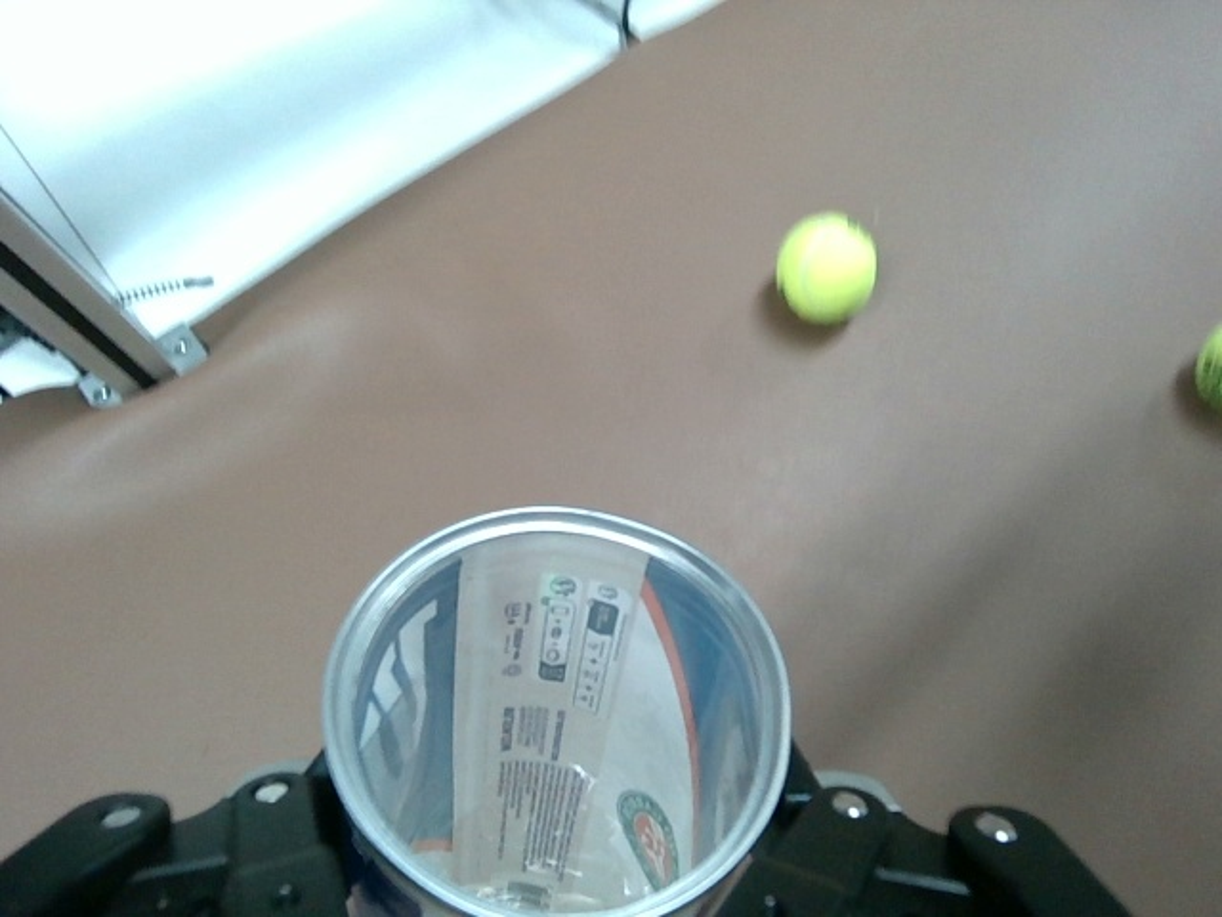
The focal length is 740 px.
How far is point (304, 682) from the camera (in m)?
0.430
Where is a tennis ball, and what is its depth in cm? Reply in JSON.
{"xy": [825, 262], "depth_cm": 49.4}
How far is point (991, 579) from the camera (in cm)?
46.6
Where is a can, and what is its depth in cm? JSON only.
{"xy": [558, 688], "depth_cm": 17.1}
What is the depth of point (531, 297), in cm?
53.6
